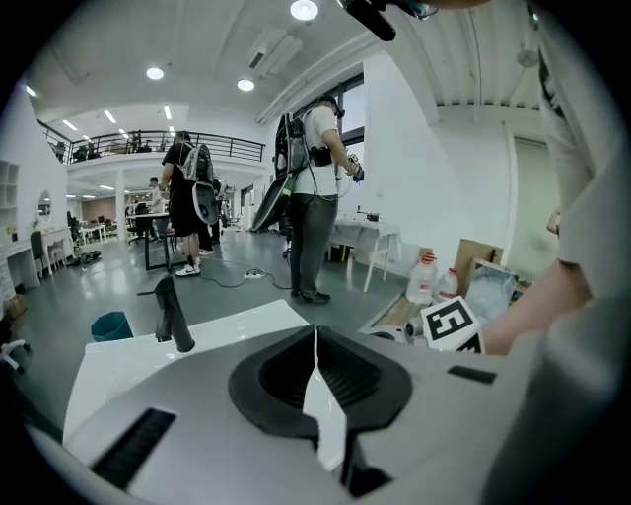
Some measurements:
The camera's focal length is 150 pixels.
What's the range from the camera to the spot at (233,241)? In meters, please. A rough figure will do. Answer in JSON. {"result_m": 3.73}
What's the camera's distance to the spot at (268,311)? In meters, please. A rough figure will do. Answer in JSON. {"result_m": 0.44}
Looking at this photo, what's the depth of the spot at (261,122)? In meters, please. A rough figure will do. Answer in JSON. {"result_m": 4.99}
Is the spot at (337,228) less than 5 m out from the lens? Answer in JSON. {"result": true}
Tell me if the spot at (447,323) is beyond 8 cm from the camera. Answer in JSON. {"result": true}
